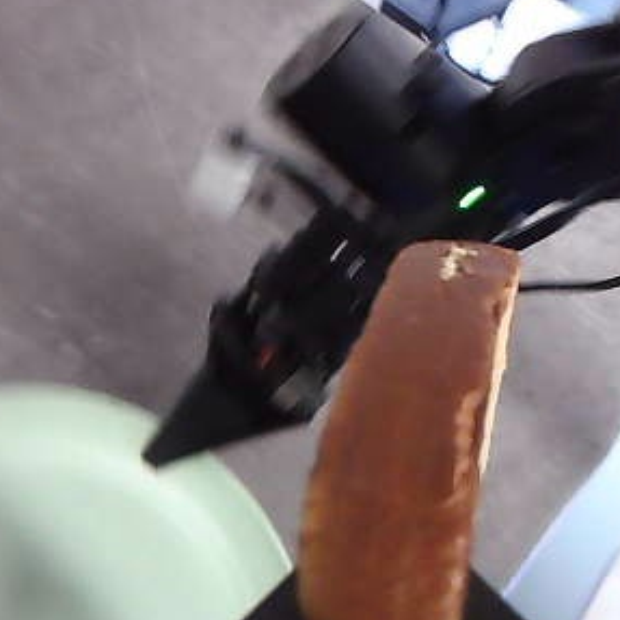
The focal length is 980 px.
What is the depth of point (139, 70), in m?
0.83
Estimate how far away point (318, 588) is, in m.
0.10
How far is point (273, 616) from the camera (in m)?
0.10
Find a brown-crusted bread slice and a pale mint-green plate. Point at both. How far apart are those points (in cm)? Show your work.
Brown-crusted bread slice: pixel (405, 439), depth ~ 9.5 cm
Pale mint-green plate: pixel (22, 580), depth ~ 47.5 cm
Offset in the image plane ~ 19.9 cm
Depth offset = 47.5 - 9.5 = 38.0 cm
Total distance = sqrt(offset in the image plane**2 + depth offset**2) = sqrt(19.9**2 + 38.0**2) = 42.9 cm
